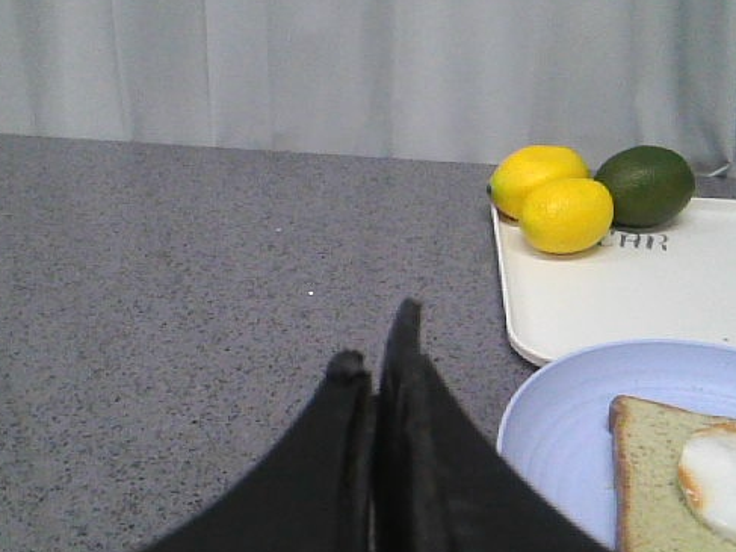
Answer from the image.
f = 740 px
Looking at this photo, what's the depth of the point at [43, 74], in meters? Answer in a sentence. The distance from the camera to the point at [43, 74] comes out to 0.754 m.
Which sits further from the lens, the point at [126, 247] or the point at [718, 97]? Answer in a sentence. Comparing the point at [718, 97] with the point at [126, 247], the object at greater depth is the point at [718, 97].
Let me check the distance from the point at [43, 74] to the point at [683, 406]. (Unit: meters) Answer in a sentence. As the crow flies, the point at [43, 74] to the point at [683, 406] is 0.667 m.
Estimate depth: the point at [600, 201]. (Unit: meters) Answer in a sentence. As far as I can tell, the point at [600, 201] is 0.557 m from the camera.
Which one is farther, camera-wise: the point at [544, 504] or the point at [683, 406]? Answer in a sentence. Seen from the camera, of the point at [544, 504] and the point at [683, 406] the further one is the point at [683, 406].
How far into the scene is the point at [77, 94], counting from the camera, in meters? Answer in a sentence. The distance from the camera to the point at [77, 94] is 0.760 m.
